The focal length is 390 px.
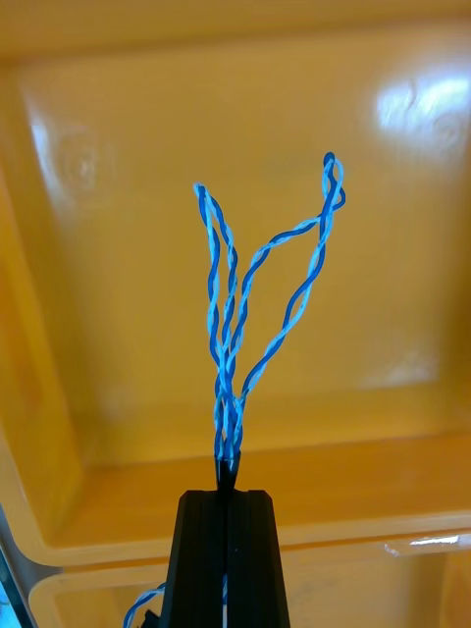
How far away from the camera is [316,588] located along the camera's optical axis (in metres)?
0.348

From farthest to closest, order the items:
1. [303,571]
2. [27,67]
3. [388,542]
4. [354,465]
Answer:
[303,571] > [354,465] > [388,542] > [27,67]

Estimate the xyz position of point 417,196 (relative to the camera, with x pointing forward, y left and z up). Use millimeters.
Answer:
(234, -116, 71)

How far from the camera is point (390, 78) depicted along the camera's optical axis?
0.695 feet

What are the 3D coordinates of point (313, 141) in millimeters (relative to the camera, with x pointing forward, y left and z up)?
(222, -50, 99)

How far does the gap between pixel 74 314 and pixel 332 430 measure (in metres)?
0.203

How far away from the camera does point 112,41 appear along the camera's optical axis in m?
0.198

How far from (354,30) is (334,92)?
29 millimetres

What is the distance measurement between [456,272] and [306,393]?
12.9 cm

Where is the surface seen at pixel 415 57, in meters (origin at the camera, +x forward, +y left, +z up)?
(0.209, -0.103, 0.140)

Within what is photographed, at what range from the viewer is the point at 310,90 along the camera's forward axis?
21.3cm

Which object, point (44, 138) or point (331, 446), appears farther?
point (331, 446)

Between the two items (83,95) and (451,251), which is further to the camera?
(451,251)

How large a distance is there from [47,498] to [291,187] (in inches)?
9.64

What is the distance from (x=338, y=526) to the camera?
9.50 inches

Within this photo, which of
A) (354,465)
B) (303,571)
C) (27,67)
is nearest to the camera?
(27,67)

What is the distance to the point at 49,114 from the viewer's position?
214mm

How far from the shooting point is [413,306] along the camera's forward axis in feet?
0.848

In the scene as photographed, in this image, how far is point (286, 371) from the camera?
0.272 m

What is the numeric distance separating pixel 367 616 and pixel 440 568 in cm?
8.5

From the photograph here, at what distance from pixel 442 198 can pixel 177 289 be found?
0.173 meters

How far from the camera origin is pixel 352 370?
0.274 meters

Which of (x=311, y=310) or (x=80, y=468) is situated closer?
(x=311, y=310)
